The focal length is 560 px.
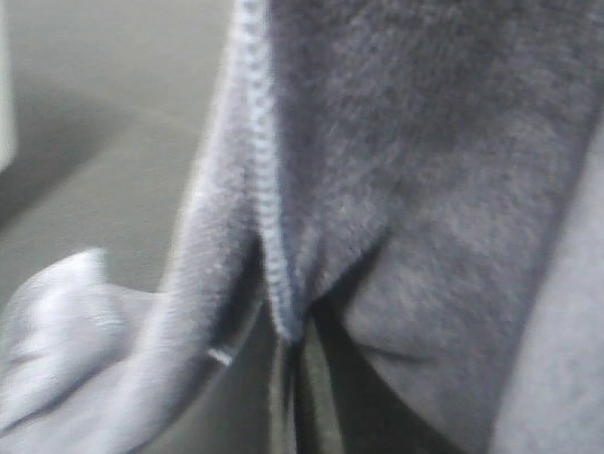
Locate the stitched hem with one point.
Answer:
(260, 167)

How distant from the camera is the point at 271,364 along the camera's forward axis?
0.090 m

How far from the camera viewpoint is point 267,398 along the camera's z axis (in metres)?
0.081

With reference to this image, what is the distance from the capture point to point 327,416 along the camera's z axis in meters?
0.079

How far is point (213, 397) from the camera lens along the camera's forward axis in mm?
81

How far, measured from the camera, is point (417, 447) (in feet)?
0.226
